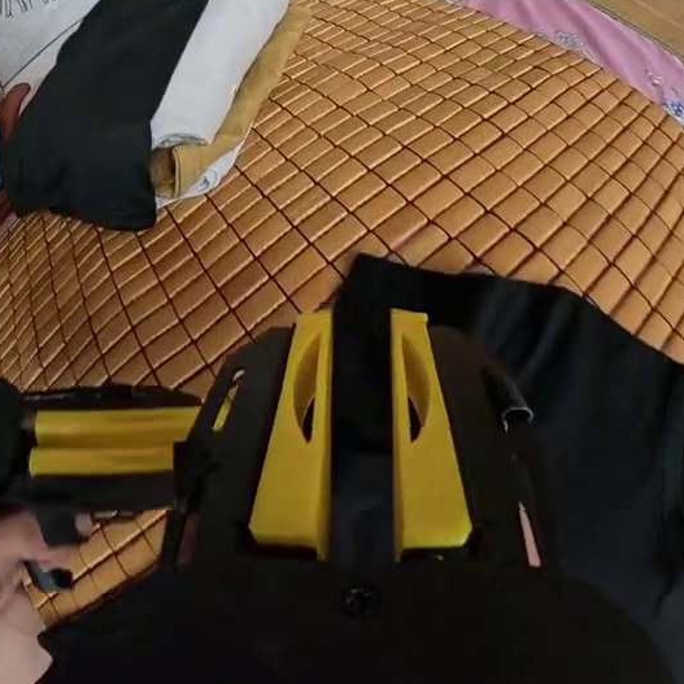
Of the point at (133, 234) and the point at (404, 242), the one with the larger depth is the point at (133, 234).
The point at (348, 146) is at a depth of forty-five centimetres.
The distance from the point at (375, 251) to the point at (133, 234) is thirty-seven centimetres.
